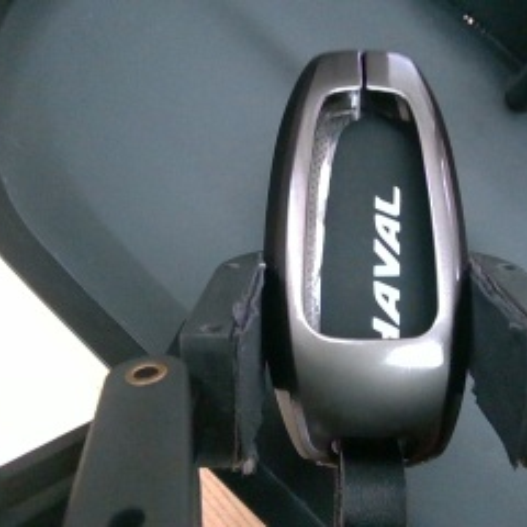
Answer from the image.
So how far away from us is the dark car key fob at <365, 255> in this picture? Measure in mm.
It's 89mm away.

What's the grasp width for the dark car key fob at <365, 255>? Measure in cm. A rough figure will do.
I'd put it at 4cm.

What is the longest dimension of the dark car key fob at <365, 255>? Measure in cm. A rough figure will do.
Roughly 8cm at its longest.

